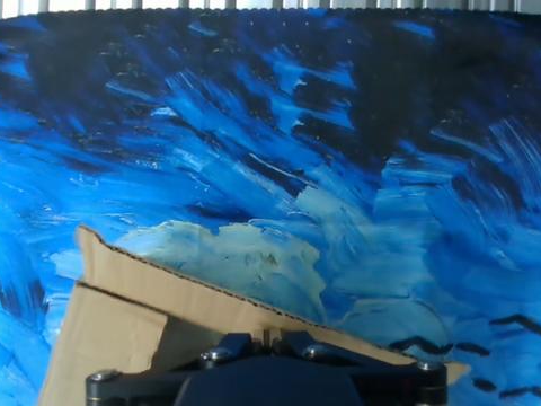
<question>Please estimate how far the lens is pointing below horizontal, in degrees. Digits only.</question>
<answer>89</answer>
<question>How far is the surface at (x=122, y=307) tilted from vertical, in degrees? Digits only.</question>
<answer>79</answer>
